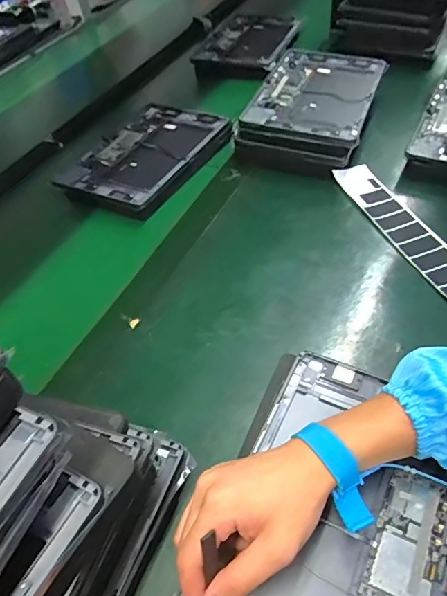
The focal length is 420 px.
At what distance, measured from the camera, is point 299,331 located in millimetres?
454

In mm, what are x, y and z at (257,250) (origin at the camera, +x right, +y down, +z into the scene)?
(44, -57, 551)

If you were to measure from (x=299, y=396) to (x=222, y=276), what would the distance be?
7.79 inches

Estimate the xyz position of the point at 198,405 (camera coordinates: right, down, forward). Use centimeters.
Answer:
(-2.4, 10.6, 40.3)

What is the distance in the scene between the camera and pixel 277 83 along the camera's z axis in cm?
69.6

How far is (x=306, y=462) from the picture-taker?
26.3 centimetres

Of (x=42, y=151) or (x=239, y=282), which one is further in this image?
(x=42, y=151)

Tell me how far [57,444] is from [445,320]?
1.315ft

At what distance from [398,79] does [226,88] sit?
306 millimetres

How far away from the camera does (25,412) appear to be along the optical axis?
0.210 metres

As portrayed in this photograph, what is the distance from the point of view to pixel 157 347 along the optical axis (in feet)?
1.487

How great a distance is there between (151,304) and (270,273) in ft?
0.481

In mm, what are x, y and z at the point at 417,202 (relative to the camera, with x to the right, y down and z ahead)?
(263, -125, 587)

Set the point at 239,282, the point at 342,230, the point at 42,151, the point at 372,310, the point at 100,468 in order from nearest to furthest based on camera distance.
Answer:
the point at 100,468, the point at 372,310, the point at 239,282, the point at 342,230, the point at 42,151

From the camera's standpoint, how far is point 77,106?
4.412 ft

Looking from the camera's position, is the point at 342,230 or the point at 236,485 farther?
the point at 342,230

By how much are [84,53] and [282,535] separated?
1284mm

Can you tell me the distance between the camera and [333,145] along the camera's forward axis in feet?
1.930

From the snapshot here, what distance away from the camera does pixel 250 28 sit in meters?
0.957

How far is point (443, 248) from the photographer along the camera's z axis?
1.658 feet

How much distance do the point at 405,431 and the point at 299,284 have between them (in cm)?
25.6

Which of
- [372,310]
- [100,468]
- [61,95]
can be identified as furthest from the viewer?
[61,95]

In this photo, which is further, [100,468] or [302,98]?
[302,98]
